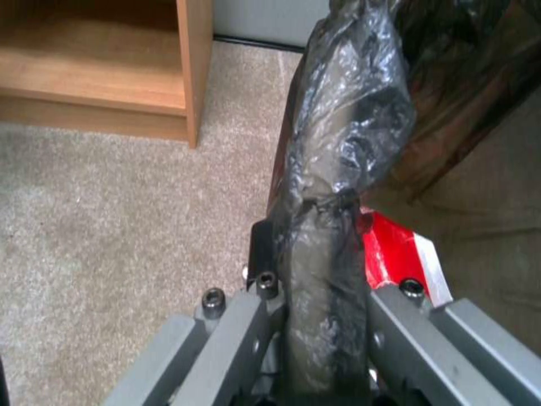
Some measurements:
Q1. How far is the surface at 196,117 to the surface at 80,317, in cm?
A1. 29.8cm or so.

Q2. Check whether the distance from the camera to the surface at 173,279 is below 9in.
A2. No

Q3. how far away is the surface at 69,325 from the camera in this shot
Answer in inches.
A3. That's 14.2in.

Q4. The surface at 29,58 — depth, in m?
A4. Somewhere near 0.483m.

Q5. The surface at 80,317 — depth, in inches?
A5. Depth: 14.4in.

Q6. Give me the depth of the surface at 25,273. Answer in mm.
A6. 380mm or so.

